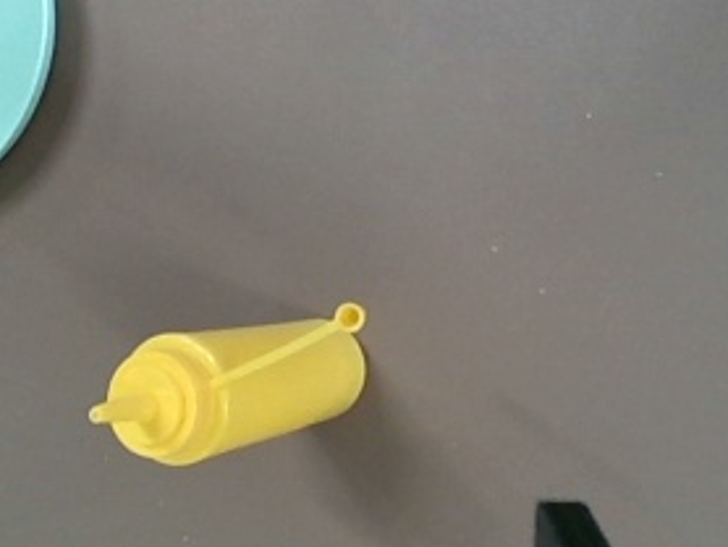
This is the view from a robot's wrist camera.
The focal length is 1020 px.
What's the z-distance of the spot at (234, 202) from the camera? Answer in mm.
about 518 millimeters
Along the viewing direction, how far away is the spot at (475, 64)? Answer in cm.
about 47.1 centimeters
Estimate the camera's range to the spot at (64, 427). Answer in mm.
about 557 millimeters
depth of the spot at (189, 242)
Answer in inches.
about 20.8 inches
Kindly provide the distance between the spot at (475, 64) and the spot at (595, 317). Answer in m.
about 0.128 meters
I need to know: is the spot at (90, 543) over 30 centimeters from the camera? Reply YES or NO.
YES
